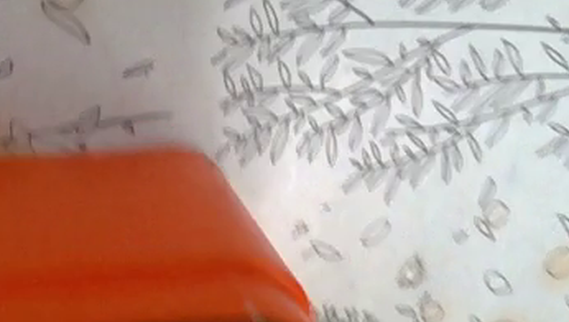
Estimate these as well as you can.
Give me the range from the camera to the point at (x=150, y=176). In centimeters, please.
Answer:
13 cm.
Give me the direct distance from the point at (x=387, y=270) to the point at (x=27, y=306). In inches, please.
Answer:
I'd say 4 in.
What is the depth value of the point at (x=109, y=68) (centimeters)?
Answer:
About 13 cm from the camera.
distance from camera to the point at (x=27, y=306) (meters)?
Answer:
Maybe 0.10 m.
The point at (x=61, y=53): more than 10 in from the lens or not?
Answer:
no
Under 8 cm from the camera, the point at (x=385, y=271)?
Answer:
no
